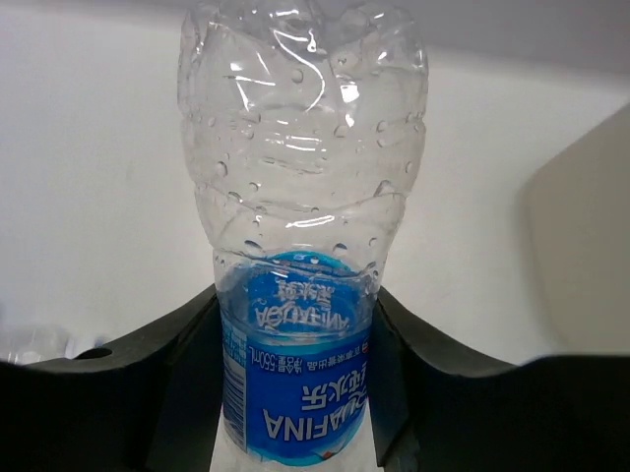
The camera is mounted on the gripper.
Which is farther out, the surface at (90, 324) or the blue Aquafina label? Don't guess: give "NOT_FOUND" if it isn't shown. the surface at (90, 324)
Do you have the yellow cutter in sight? no
